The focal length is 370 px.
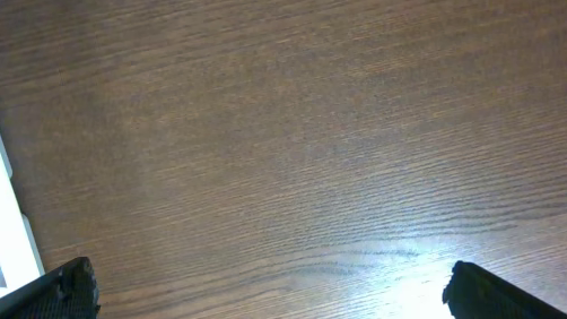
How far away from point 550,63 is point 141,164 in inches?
11.63

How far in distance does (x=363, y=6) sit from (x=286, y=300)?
0.213 meters

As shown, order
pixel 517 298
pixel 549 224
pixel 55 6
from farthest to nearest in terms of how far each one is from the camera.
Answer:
pixel 549 224 > pixel 55 6 > pixel 517 298

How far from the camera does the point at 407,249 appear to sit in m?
0.269

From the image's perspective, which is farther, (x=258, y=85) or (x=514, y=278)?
(x=514, y=278)

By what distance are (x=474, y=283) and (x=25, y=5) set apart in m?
0.294

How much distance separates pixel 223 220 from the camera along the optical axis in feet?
0.849

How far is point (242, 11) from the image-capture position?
0.243 metres

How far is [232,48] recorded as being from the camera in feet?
0.805

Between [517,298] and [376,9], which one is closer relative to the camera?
[517,298]

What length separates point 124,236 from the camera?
10.08 inches

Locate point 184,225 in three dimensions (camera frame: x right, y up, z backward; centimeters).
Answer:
(-7.0, -4.6, -25.8)

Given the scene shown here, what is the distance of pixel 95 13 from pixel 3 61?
7.1 cm

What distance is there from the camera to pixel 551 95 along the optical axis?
10.32 inches

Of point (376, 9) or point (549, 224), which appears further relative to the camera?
point (549, 224)

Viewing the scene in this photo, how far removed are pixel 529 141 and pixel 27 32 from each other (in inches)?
14.04

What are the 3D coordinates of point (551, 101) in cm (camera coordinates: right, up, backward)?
(19.1, 4.2, -26.3)

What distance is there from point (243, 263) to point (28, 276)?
0.431 feet

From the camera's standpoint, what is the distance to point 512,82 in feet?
0.851

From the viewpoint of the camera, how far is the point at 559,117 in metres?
0.264

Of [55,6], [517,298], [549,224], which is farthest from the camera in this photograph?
[549,224]

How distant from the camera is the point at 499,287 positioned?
0.079 m

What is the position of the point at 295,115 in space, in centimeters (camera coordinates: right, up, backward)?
(0.8, 3.0, -25.3)
